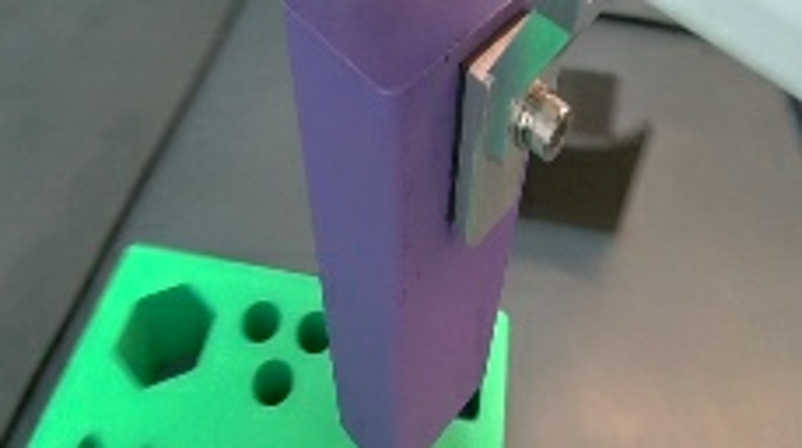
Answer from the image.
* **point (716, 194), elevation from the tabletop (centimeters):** 0.0
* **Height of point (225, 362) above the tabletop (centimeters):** 5.0
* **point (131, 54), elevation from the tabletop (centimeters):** 5.8
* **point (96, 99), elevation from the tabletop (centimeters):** 6.0
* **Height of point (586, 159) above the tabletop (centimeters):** 4.8
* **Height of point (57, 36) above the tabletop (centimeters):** 10.0
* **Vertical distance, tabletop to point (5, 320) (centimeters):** 3.5
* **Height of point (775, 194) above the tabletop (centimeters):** 0.0
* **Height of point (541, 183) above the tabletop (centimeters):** 2.7
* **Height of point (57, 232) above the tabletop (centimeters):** 3.5
